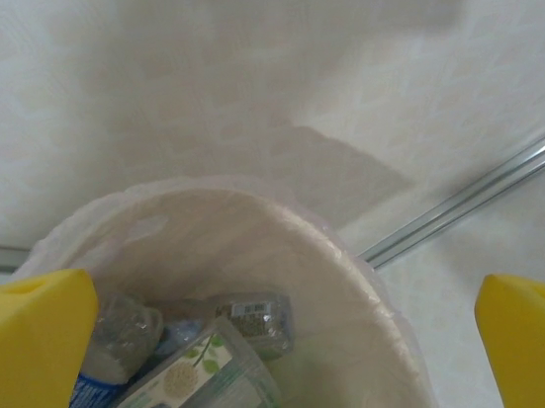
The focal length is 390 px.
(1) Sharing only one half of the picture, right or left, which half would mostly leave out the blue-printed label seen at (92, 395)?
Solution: Right.
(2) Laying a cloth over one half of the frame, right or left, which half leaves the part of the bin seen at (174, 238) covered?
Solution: Left.
